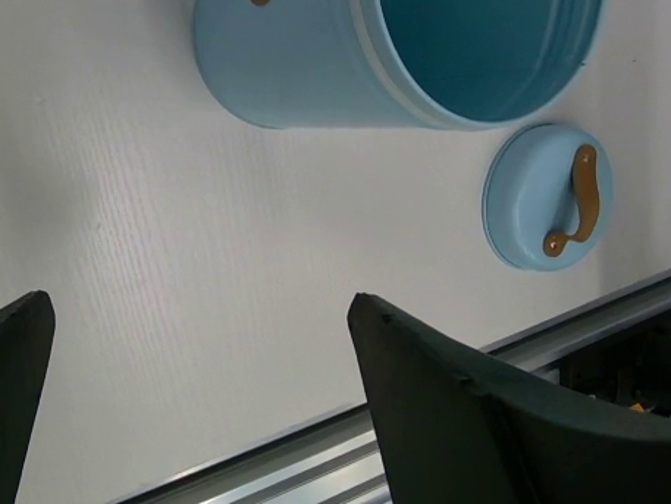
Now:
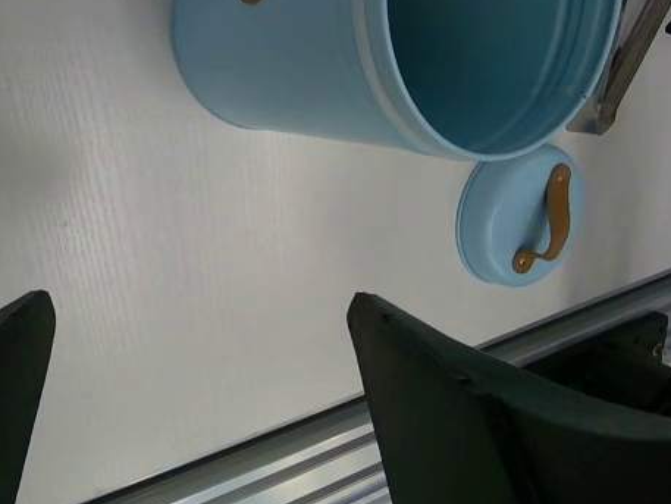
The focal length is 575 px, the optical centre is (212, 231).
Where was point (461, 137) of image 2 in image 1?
[469, 111]
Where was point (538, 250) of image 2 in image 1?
[568, 232]
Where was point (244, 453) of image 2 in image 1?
[284, 446]
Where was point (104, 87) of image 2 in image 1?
[130, 96]
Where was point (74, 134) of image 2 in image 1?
[104, 141]
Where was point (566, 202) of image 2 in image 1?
[593, 182]
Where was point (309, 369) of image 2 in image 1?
[343, 361]
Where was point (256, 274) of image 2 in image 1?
[284, 268]
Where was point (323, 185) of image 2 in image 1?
[345, 179]
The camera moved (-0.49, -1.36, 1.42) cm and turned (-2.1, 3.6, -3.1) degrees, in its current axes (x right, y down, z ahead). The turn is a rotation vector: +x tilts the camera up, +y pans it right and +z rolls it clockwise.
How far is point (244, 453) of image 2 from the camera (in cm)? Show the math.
In image 1: (284, 446)
Lens distortion: small
Without the rotation = (284, 446) rotated by (2.1, -3.6, 3.1) degrees = (236, 424)
Parallax in y = 424 - 453 = -29 px
Pixels from centre = 424 - 231 = 193 px
Depth = (focal length * move down - pixels from centre * move ahead) / parallax = (575 * (-1.36) - 193 * 1.42) / (-29) = (-782 - 274.06) / (-29) = -1056.06 / (-29) = 36.4 cm
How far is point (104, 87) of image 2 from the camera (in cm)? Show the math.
In image 1: (130, 96)
Lens distortion: small
Without the rotation = (130, 96) rotated by (2.1, -3.6, 3.1) degrees = (100, 67)
Parallax in y = 67 - 87 = -20 px
Pixels from centre = 67 - 231 = -164 px
Depth = (focal length * move down - pixels from centre * move ahead) / parallax = (575 * (-1.36) - (-164) * 1.42) / (-20) = (-782 - (-232.88)) / (-20) = -549.12 / (-20) = 27.5 cm
